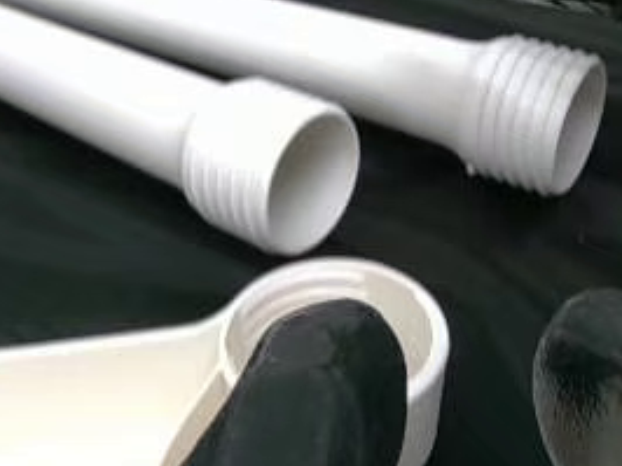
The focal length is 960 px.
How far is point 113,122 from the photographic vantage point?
0.294 meters

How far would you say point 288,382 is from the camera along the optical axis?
77mm

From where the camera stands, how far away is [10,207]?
29.9cm

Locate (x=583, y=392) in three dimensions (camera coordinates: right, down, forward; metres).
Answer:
(0.025, 0.015, 0.087)

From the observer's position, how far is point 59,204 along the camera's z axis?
29.9 cm

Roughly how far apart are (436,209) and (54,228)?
0.115 metres

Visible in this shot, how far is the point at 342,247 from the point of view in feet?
0.931

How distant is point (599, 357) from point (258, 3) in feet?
0.907

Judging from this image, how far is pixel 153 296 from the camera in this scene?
10.53 inches

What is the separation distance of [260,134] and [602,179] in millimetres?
114

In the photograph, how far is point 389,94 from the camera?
12.08 inches

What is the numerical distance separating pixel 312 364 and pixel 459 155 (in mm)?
234

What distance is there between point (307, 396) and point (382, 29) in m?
0.255

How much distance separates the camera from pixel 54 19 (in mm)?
380

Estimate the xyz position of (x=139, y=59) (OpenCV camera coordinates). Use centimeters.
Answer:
(-5.4, -5.4, 30.8)

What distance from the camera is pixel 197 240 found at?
0.931 feet

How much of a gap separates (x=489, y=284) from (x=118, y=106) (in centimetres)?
12.3

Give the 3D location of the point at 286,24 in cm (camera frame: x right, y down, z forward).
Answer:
(-0.8, -7.1, 32.8)
